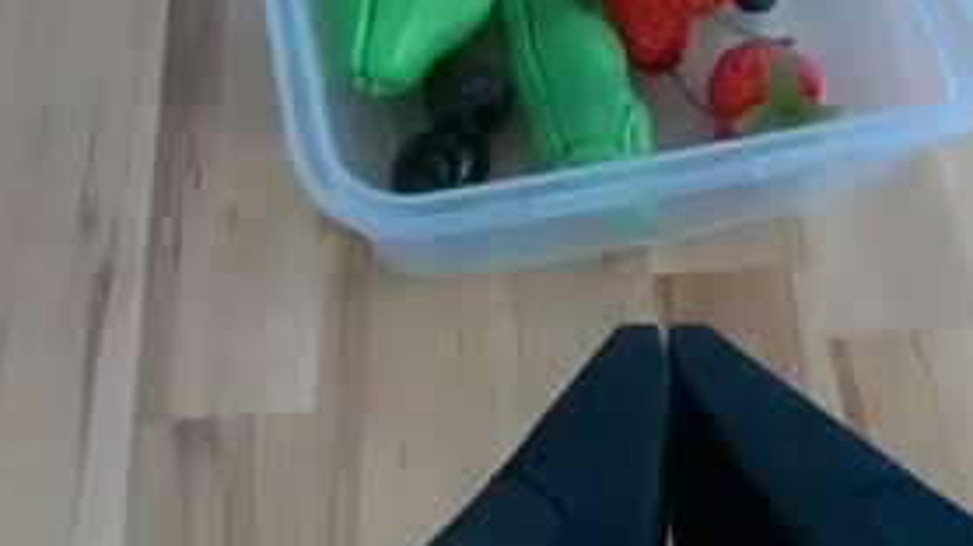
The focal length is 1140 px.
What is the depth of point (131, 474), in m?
0.269
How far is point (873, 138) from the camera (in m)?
0.262
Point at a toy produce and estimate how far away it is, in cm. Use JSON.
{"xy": [589, 120], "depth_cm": 30.2}
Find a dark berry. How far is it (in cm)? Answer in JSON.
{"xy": [442, 162], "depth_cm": 31.0}
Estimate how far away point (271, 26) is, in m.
0.257
